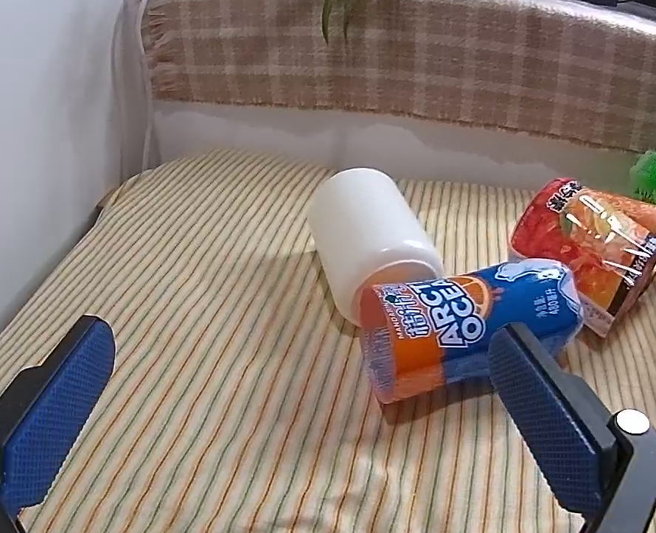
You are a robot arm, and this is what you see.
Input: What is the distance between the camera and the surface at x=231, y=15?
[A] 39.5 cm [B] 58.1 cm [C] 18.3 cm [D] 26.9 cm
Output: A
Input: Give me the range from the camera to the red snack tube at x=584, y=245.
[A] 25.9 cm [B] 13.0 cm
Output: A
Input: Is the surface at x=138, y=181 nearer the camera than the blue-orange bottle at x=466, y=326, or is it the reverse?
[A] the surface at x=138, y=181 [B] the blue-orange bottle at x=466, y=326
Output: B
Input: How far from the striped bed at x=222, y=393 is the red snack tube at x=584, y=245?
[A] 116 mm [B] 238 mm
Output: B
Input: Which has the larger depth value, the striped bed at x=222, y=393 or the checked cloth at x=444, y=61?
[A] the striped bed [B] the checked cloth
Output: B
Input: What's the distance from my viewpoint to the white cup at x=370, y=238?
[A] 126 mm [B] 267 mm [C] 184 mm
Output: B
